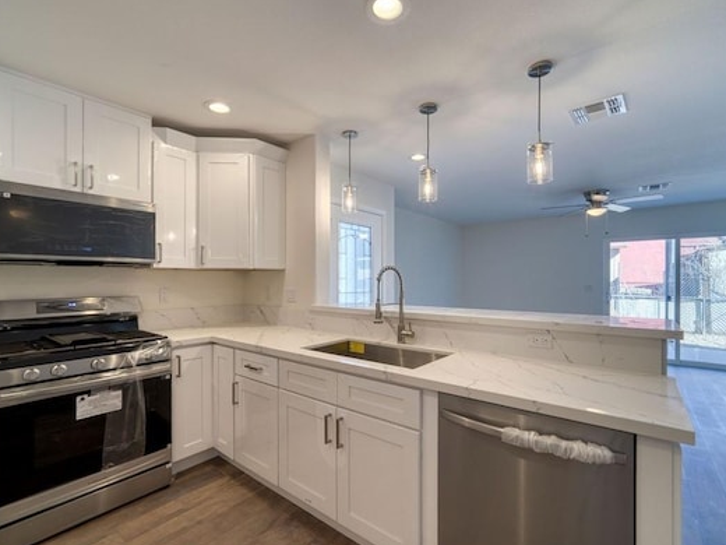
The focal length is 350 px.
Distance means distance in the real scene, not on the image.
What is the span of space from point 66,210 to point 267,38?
1540 mm

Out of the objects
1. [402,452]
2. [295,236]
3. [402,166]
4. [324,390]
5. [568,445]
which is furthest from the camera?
[402,166]

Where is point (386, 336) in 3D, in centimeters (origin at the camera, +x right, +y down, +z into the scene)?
(16, 44, 238)

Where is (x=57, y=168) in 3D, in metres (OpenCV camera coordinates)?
(-1.79, -0.61, 2.10)

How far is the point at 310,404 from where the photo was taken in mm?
1872

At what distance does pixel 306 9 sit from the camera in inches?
58.8

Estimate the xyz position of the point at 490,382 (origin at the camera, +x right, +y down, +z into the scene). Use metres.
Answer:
(0.52, 0.45, 1.41)

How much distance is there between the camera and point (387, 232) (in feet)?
15.0

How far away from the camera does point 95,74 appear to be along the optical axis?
2.01m

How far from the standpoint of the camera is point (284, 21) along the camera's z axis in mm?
1570

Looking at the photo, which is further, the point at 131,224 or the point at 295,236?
the point at 295,236

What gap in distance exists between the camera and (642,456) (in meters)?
1.04

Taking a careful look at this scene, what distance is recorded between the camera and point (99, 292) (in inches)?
99.0

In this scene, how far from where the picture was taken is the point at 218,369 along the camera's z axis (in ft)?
8.06

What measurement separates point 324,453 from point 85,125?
7.94ft

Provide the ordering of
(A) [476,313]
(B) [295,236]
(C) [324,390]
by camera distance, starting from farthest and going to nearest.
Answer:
1. (B) [295,236]
2. (A) [476,313]
3. (C) [324,390]

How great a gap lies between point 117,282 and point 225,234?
2.74ft

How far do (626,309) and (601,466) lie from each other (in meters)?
6.27

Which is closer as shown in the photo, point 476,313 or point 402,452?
point 402,452

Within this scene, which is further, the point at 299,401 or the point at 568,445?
the point at 299,401

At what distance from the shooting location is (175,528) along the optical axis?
1.87 metres

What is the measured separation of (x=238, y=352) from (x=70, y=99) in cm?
182

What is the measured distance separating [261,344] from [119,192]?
1388 mm
